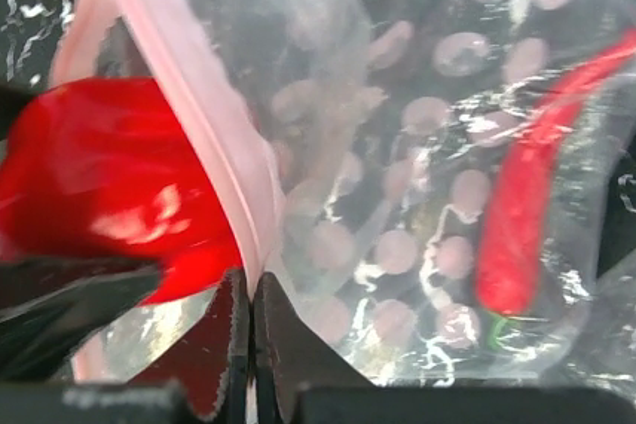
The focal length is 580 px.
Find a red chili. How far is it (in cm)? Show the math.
Position in the image: (514, 216)
Edge pixels: (485, 306), (591, 60)
Apparent size = sqrt((591 - 485)^2 + (306 - 60)^2) = 268 px
Physical size ≈ 15.4 cm
Distance from the camera = focal length * physical size / apparent size = 580 * 15.4 / 268 = 33.3 cm
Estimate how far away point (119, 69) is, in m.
0.192
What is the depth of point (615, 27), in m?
0.328
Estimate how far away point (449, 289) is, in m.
0.353
